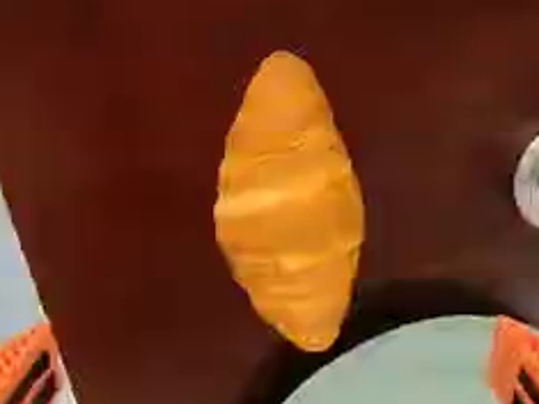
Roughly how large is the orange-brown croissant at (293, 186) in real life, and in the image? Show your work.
Actual span ≈ 12.0 cm
Endpoints: (271, 325), (313, 71)
Span in the image = √((313 − 271)² + (325 − 71)²) = 257 px
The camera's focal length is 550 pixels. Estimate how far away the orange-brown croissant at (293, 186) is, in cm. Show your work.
Distance from the camera = focal length × actual span / span in the image = 550 × 12.0 / 257 = 25.7 cm
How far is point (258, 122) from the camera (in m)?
0.243
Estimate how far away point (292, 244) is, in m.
0.241
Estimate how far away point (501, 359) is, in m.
0.174
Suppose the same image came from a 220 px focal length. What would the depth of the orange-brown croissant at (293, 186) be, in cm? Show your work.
Distance from the camera = focal length × actual span / span in the image = 220 × 12.0 / 257 = 10.3 cm
